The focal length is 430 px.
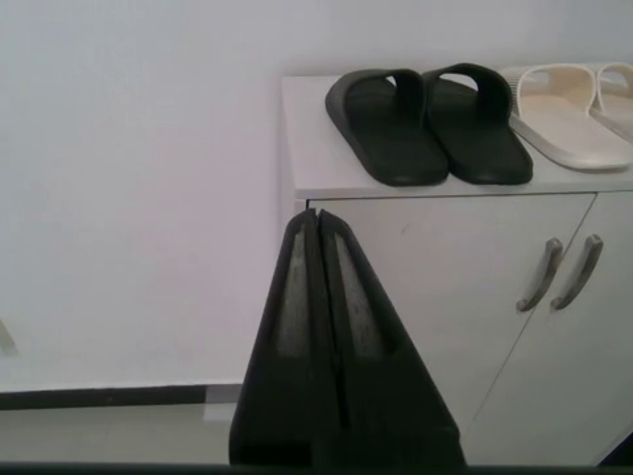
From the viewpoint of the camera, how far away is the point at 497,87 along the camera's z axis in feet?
1.140

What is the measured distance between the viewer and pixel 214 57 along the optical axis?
438 mm

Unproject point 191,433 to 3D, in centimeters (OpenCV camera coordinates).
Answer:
(-22.5, 35.1, 74.4)

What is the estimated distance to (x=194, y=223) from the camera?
54.9cm

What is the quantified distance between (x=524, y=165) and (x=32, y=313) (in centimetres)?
66.3

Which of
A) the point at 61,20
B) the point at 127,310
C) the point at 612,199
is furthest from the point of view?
the point at 127,310

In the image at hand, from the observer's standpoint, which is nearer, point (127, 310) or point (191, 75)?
point (191, 75)

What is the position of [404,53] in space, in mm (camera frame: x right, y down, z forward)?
(92, -196, 469)

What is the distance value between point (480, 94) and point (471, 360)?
0.243m

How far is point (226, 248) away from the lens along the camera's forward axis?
22.85 inches

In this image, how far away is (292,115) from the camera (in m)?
0.366

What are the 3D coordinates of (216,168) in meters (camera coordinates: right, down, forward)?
(-0.122, -0.083, 0.509)

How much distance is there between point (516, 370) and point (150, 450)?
2.002ft

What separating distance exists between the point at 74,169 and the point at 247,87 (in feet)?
0.744

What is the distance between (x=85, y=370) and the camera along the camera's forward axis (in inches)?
27.47

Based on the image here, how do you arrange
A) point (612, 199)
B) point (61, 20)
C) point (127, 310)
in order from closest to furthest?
point (612, 199) → point (61, 20) → point (127, 310)

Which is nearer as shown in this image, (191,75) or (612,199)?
(612,199)

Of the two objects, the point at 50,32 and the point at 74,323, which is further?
the point at 74,323

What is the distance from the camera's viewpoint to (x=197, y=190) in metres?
0.522

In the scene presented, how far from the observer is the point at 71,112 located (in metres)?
0.446

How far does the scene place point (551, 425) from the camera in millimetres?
532

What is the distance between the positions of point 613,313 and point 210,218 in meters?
0.440

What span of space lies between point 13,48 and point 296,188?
35.3 centimetres
